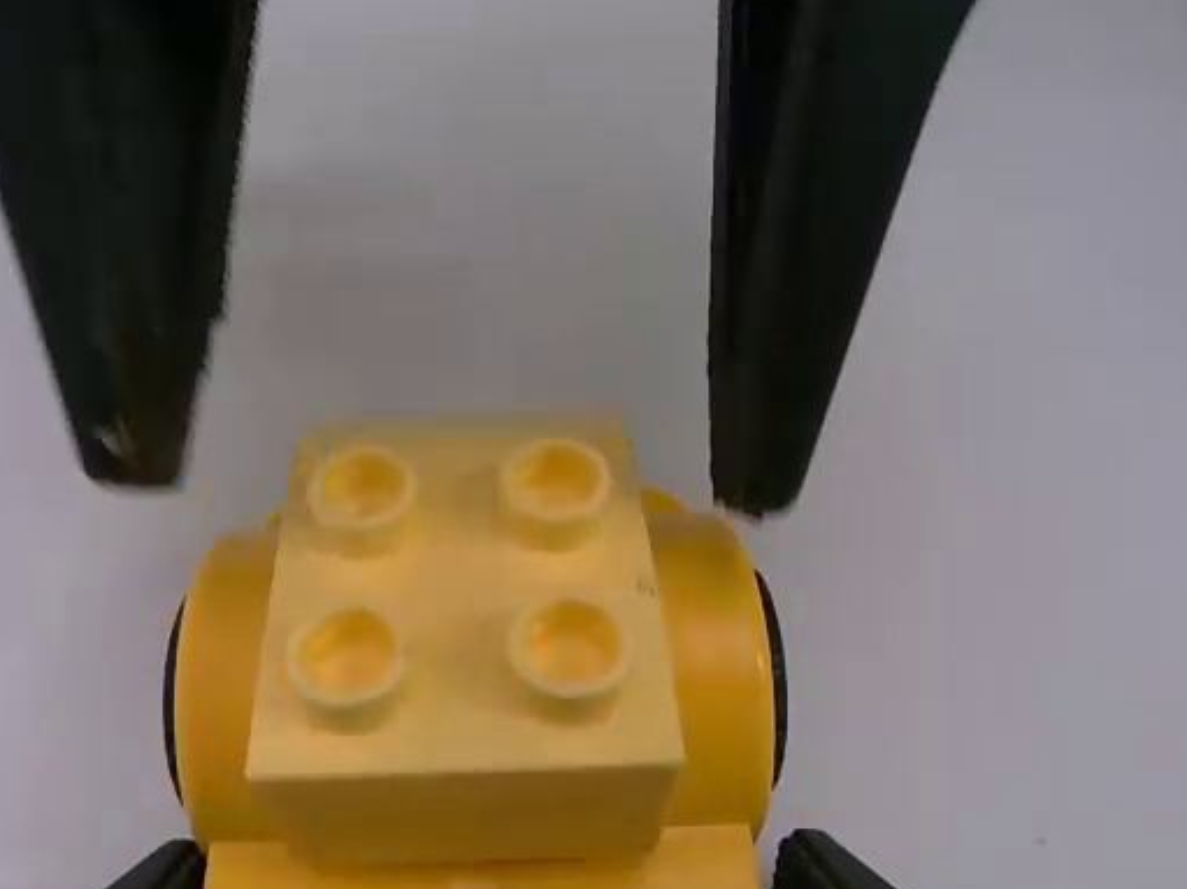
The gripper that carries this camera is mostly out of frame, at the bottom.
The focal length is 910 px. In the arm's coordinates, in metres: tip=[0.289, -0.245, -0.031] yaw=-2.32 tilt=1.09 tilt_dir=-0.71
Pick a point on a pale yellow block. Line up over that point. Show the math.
Pale yellow block: pixel (463, 623)
Where the gripper would land: (498, 887)
Error right in the image ~ 0.000 m
Error up in the image ~ 0.011 m
Image right, in the arm's axes = (cos(yaw), sin(yaw)) = (cos(-2.32), sin(-2.32)) = (-0.681, -0.732)
Image up, in the arm's axes = (-sin(yaw), cos(yaw)) = (0.732, -0.681)
Move = error right * image right + error up * image up = 0.000 * (-0.681, -0.732) + 0.011 * (0.732, -0.681) = (0.008, -0.007) m
New position = tip + move = (0.289, -0.245) + (0.008, -0.007) = (0.297, -0.252) m
Length of the move = sqrt(0.008**2 + (-0.007)**2) = 0.011 m
Lined up already (within 0.02 m)? 0.011 < 0.02, so yes
